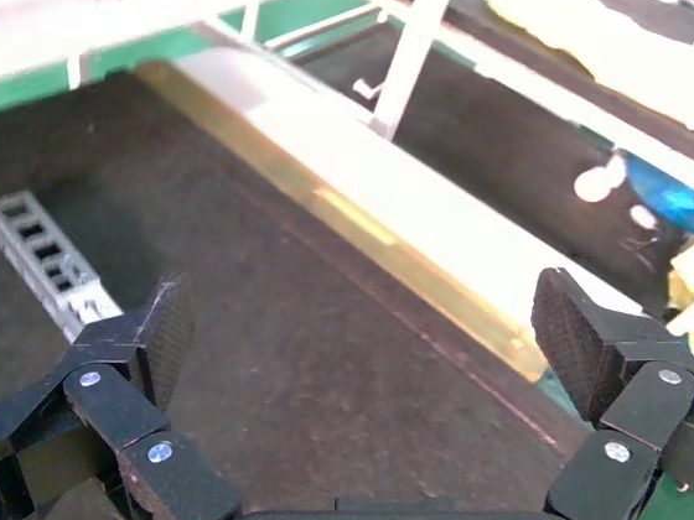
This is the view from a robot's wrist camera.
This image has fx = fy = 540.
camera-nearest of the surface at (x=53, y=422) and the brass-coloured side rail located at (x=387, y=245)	the surface at (x=53, y=422)
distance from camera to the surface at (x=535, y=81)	87 cm
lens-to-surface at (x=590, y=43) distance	85 cm
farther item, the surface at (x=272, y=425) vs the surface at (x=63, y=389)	the surface at (x=272, y=425)
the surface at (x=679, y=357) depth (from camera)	11 cm
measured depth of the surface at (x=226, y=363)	35 cm
